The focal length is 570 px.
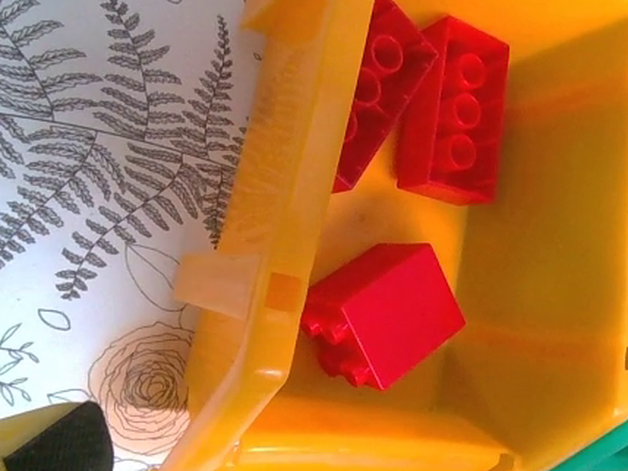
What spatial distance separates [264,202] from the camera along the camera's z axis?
0.507 ft

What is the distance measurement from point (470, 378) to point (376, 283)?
0.204ft

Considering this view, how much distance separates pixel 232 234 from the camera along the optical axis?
0.177 meters

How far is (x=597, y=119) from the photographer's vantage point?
0.593 feet

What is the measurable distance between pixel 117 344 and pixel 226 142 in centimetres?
7.1

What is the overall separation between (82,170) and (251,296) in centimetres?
8.5

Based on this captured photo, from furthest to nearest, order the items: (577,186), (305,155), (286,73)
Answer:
(577,186) > (286,73) > (305,155)

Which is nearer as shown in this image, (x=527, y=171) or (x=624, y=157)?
(x=624, y=157)

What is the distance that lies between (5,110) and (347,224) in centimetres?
11.0

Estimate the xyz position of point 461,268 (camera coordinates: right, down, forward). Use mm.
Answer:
(59, 13, 224)

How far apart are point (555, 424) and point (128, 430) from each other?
12.9 centimetres

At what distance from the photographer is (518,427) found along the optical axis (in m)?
0.182

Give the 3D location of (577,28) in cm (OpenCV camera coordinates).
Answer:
(9.2, -7.3, 18.9)

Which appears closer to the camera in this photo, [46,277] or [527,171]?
[46,277]

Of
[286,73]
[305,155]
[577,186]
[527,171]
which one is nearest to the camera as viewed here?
[305,155]

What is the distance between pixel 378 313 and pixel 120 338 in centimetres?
7.7

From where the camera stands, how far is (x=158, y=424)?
179mm

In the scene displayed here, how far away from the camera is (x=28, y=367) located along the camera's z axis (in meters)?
0.165

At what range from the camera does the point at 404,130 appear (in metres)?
0.207

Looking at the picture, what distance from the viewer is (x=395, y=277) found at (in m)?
0.177

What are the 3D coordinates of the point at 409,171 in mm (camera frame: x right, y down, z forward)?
(35, -23, 203)

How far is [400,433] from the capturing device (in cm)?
16.8
